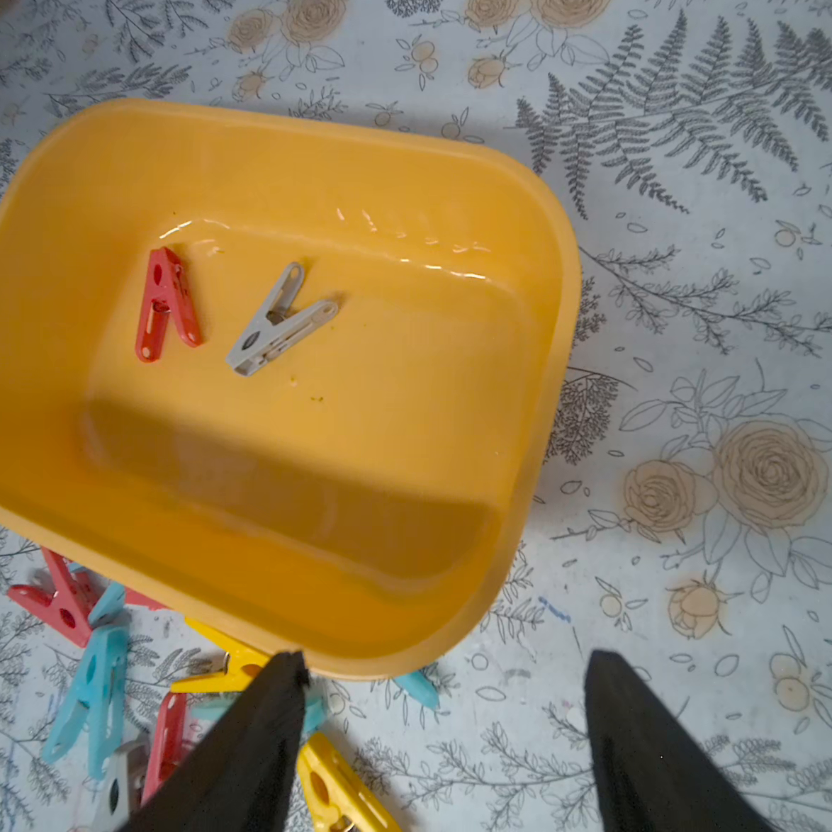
The off-center distance of the red clothespin located at column 165, row 280 from the gripper centerline is 14 centimeters to the left.
To line the gripper up with the red clothespin located at column 165, row 280 in its own frame, it must move 3 centimeters up.
